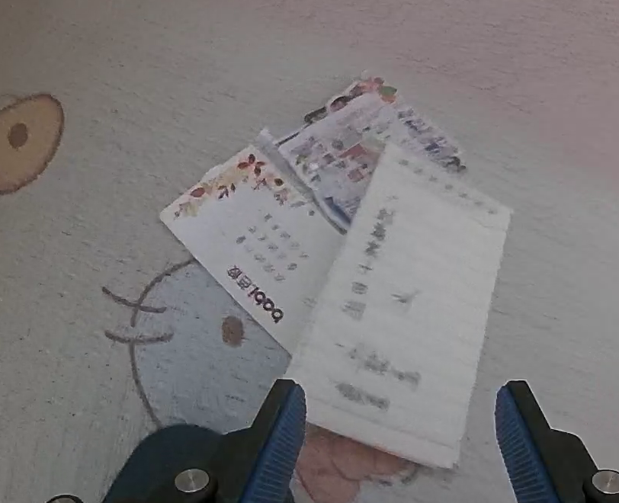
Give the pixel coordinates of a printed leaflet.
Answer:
[340,145]

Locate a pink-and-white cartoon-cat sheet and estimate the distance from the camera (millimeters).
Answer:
(569, 17), 198 millimeters

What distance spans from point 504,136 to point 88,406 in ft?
0.768

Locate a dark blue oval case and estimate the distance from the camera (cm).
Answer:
[165, 465], 12.8 cm

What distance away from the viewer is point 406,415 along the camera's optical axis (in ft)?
0.530

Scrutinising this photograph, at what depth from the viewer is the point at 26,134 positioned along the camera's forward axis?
178mm

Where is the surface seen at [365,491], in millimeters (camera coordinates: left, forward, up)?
(-17, 154, -87)

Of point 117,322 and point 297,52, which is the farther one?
point 297,52

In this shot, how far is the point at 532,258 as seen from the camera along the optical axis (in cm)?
21.1

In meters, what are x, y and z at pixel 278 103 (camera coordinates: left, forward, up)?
(0.016, 0.209, 0.068)

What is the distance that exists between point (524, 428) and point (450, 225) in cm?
12.2

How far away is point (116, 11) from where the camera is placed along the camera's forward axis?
21.1 cm

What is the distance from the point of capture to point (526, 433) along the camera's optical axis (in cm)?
8.5

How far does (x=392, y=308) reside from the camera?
0.577 ft

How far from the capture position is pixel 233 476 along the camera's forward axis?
0.082 m

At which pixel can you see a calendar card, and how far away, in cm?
[241, 238], 18.0 cm

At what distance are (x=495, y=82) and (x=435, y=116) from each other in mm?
43

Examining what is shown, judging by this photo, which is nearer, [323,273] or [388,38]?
[323,273]

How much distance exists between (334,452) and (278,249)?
3.07 inches

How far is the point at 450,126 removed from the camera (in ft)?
0.745

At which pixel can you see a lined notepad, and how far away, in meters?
[408,298], 0.179 meters
